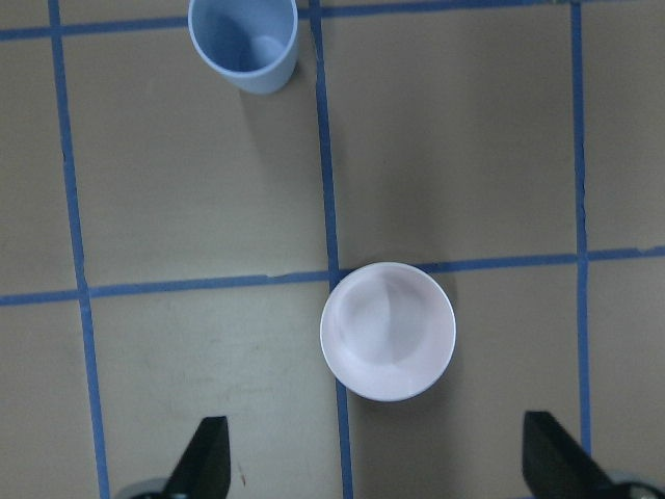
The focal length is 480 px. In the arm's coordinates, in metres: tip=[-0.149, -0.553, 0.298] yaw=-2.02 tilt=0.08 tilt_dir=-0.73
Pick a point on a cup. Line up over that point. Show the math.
Cup: pixel (245, 38)
Going straight down, the gripper lands at: (344, 299)
Offset right in the image ≈ -0.086 m
Offset up in the image ≈ 0.243 m
Image right, in the arm's axes = (cos(yaw), sin(yaw)) = (cos(-2.02), sin(-2.02)) = (-0.434, -0.901)
Image up, in the arm's axes = (-sin(yaw), cos(yaw)) = (0.901, -0.434)
Move = offset right × image right + offset up × image up = -0.086 × (-0.434, -0.901) + 0.243 × (0.901, -0.434) = (0.256, -0.028) m
New position = tip + move = (-0.149, -0.553) + (0.256, -0.028) = (0.107, -0.581) m
Length of the move = √(0.256² + (-0.028)²) = 0.258 m
Lined up before the move (within 0.02 m)? 0.258 ≥ 0.02, so no
